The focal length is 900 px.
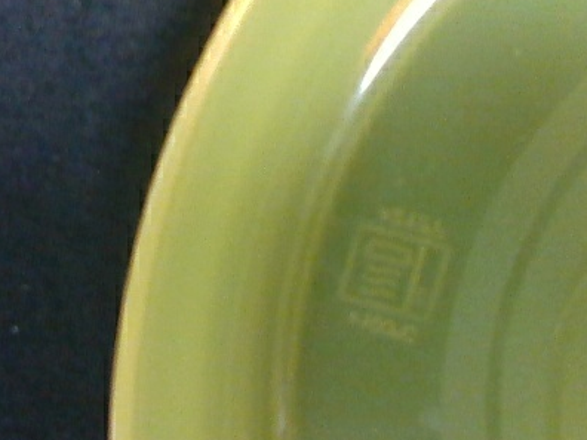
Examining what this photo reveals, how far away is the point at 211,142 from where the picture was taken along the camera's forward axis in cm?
9.5

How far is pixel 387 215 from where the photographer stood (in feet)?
0.355

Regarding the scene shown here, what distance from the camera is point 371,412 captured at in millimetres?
108

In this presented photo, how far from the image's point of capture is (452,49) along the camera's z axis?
108 millimetres

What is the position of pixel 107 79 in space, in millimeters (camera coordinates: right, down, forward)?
(-23, -17, 113)

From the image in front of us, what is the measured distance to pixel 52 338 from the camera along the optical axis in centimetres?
11.2

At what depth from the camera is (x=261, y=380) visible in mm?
107

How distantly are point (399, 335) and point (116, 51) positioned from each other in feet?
0.162

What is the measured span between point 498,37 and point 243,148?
34 millimetres

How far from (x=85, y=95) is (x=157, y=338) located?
3.5 centimetres

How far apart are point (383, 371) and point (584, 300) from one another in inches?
1.00

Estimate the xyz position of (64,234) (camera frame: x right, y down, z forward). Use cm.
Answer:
(-2.8, 0.2, 11.2)

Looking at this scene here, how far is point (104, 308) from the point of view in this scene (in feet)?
0.367

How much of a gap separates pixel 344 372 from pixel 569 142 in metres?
0.039

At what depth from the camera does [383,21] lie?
0.105 meters

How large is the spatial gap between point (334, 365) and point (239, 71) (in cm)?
3.7

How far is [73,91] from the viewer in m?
0.113

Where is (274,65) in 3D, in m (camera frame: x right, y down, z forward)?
(-0.002, -0.017, 0.098)
